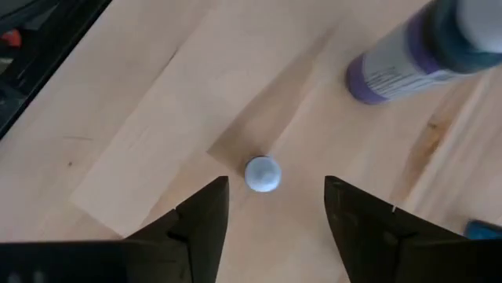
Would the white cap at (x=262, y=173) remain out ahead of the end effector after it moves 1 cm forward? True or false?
True.
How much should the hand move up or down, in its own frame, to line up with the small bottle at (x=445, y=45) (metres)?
0.056 up
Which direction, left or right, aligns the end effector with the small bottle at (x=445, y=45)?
right
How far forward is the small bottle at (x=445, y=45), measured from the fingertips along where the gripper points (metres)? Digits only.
0.006
